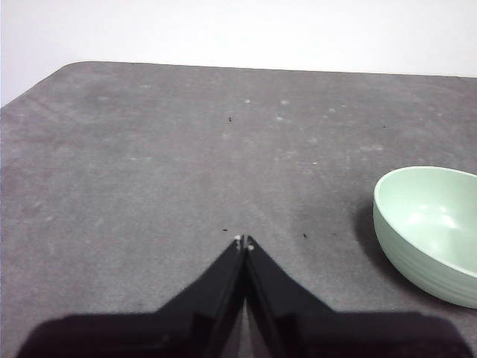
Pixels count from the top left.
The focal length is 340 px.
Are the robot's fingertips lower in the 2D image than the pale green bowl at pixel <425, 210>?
Yes.

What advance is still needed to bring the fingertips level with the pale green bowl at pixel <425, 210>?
About 18.1 centimeters.

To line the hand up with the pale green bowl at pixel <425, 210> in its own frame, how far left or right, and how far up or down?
It's 16.7 centimeters right and 6.7 centimeters down.

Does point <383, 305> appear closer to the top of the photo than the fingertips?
No.

